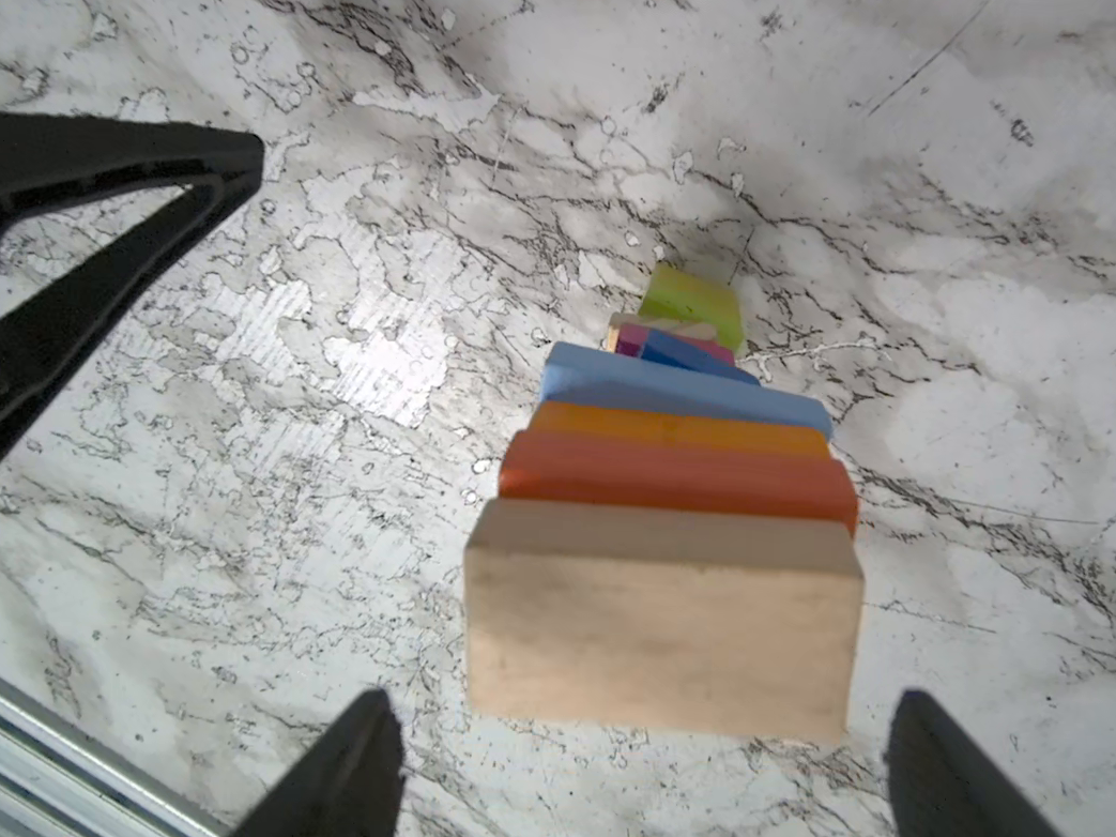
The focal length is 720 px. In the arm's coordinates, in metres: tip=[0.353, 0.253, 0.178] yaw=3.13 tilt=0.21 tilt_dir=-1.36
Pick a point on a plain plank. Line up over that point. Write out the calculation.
Plain plank: at (662, 619)
Going straight down, the gripper lands at: (645, 656)
Offset right in the picture: about 0.002 m
Offset up in the picture: about 0.006 m
Picture right, in the arm's axes = (cos(yaw), sin(yaw)) = (cos(3.13), sin(3.13)) = (-1.000, 0.012)
Picture up, in the arm's axes = (-sin(yaw), cos(yaw)) = (-0.012, -1.000)
Move = offset right * picture right + offset up * picture up = 0.002 * (-1.000, 0.012) + 0.006 * (-0.012, -1.000) = (-0.002, -0.006) m
Goal = tip + move = (0.353, 0.253) + (-0.002, -0.006) = (0.351, 0.247) m
Length of the move = sqrt((-0.002)^2 + (-0.006)^2) = 0.006 m
Lined up already (within 0.02 m)? 0.006 < 0.02, so yes
